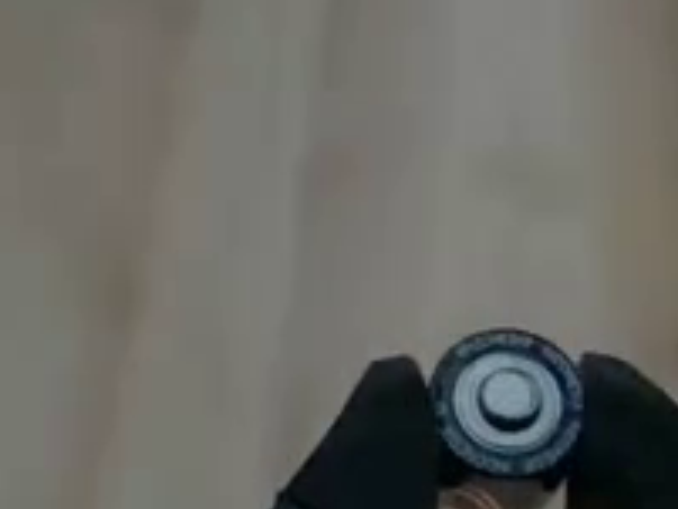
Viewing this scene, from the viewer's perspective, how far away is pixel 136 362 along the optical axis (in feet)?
1.064

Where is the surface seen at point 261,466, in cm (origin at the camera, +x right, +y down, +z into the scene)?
(-2.1, 5.8, 30.4)

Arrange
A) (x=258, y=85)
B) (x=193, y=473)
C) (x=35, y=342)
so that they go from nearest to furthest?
(x=193, y=473), (x=35, y=342), (x=258, y=85)

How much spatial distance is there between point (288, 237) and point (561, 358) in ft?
0.823

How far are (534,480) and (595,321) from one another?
23.7cm

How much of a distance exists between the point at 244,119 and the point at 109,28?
69mm

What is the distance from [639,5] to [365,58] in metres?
0.101

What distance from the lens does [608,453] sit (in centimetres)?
8.3

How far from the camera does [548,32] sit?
386mm

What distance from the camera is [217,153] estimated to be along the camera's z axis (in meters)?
0.365

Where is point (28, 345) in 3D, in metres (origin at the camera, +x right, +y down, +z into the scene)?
(-0.092, 0.027, 0.330)

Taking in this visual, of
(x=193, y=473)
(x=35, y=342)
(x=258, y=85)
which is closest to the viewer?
(x=193, y=473)

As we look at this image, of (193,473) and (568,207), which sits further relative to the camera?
(568,207)

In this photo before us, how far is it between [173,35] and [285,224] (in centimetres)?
9.5

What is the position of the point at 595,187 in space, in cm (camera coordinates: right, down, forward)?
(8.2, -2.2, 34.8)

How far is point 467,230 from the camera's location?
1.123 feet

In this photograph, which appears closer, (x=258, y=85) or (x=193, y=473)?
(x=193, y=473)

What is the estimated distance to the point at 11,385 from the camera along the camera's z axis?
1.059 feet

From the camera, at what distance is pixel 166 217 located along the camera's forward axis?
35.2 centimetres

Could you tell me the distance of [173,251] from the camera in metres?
0.345

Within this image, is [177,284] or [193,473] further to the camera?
[177,284]

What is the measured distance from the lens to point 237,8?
0.402 m

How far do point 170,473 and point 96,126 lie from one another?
130 mm
